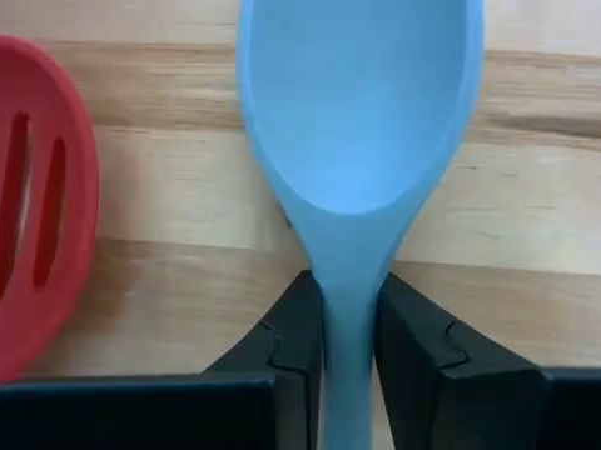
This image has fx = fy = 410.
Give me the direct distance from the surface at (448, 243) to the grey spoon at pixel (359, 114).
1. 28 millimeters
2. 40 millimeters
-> 2
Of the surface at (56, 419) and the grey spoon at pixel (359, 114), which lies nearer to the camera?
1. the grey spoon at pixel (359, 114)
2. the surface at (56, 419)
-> 2
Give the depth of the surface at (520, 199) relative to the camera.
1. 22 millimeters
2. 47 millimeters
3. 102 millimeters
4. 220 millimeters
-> 3
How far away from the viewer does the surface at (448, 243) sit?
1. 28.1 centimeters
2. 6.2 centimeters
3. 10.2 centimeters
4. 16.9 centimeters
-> 3
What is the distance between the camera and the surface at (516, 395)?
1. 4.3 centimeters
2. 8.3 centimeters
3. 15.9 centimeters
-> 1
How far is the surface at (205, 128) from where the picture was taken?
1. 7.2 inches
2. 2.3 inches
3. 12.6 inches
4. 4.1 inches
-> 4
